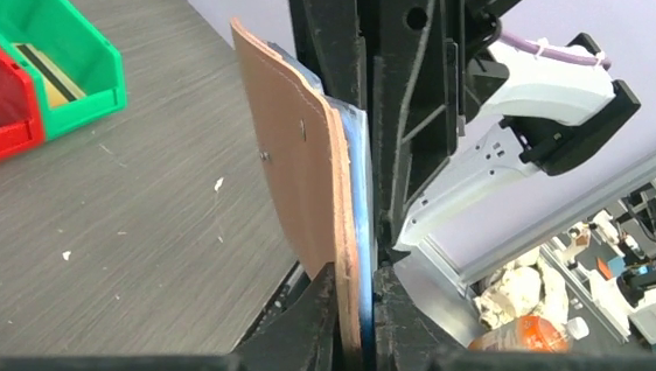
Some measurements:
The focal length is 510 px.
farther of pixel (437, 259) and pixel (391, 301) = Pixel (437, 259).
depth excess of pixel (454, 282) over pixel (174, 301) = 41.5 cm.
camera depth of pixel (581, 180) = 84.1 cm.
